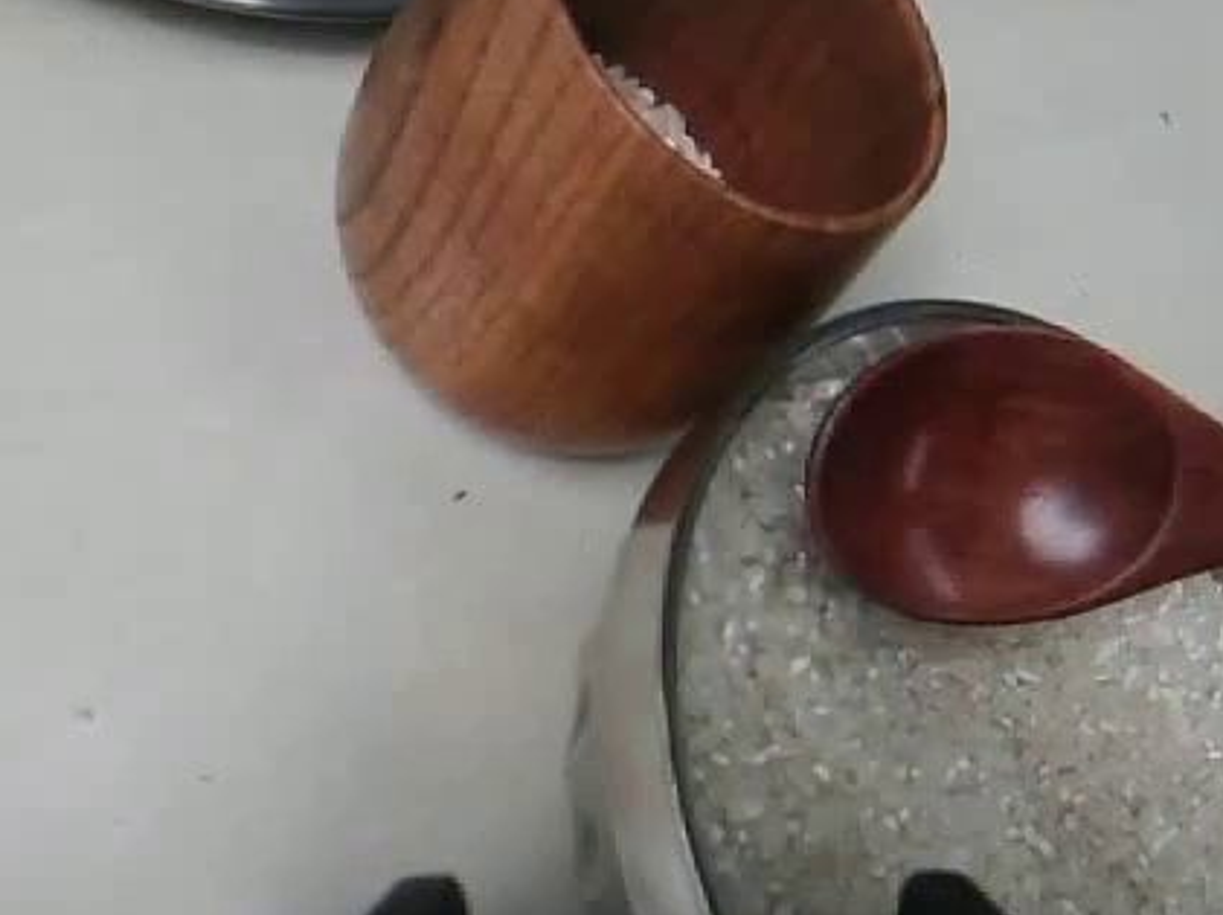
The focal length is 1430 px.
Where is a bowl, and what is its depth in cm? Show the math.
Pixel: (585, 289)
Edges: (341, 212), (907, 212)
Apparent span = 907 - 341 = 566 px
Actual span ≈ 8.1 cm
Distance = focal length * actual span / apparent span = 1430 * 8.1 / 566 = 20.5 cm
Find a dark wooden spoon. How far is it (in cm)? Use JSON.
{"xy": [1009, 477], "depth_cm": 19.7}
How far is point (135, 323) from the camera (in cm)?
21.3
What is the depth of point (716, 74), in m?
0.24
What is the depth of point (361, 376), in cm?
23.0
